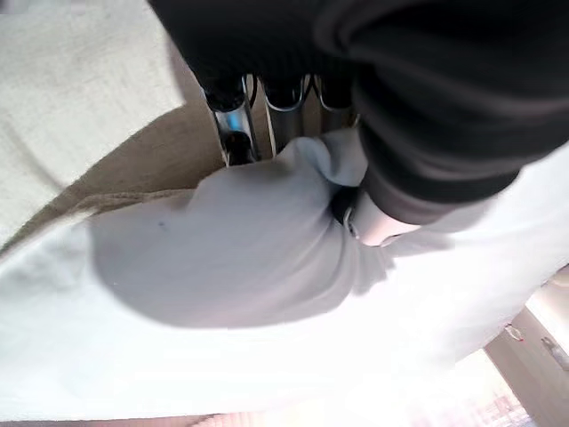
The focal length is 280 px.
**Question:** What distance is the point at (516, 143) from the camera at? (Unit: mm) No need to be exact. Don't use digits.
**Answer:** one hundred thirty-two millimetres

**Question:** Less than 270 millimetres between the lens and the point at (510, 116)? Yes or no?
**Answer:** yes

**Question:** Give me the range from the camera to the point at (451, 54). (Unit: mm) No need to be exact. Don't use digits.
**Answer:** one hundred nine millimetres

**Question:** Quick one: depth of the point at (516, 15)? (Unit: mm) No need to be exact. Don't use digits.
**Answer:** ninety-seven millimetres

